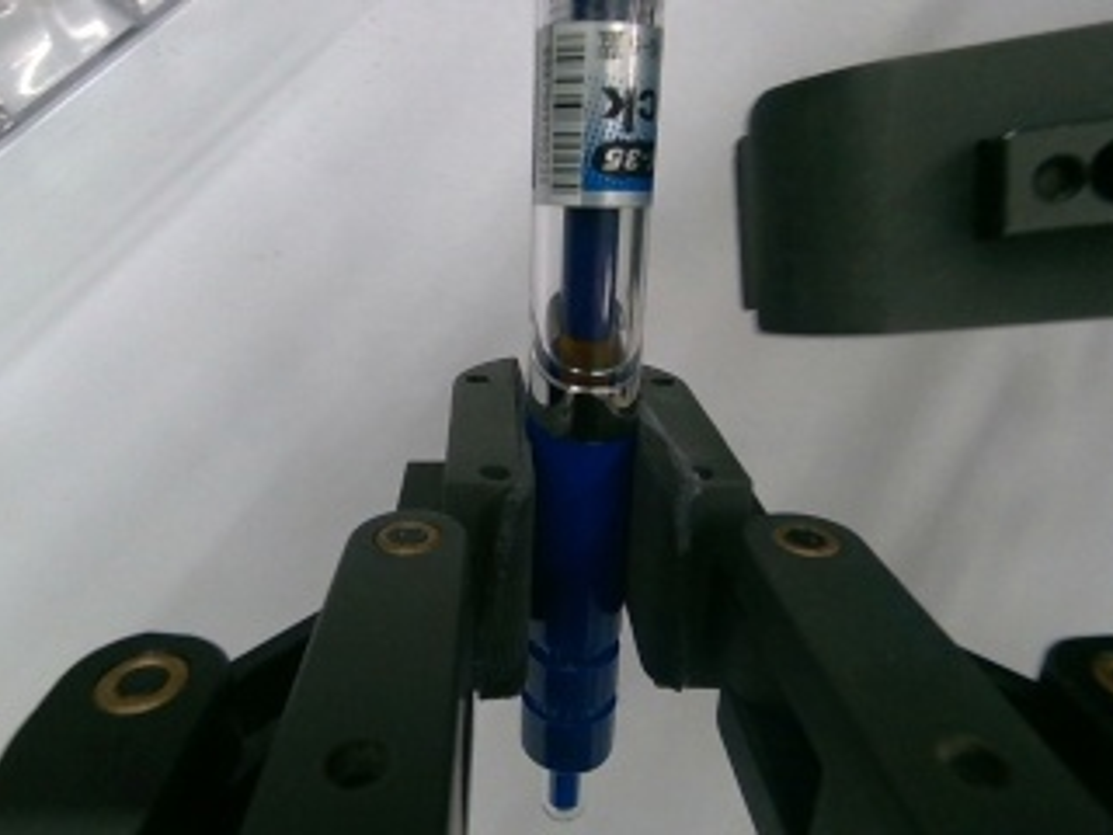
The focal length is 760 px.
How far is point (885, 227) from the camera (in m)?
0.067
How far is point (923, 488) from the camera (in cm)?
18.9
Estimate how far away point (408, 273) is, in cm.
18.3
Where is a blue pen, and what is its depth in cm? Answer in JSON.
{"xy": [610, 92], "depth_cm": 8.6}
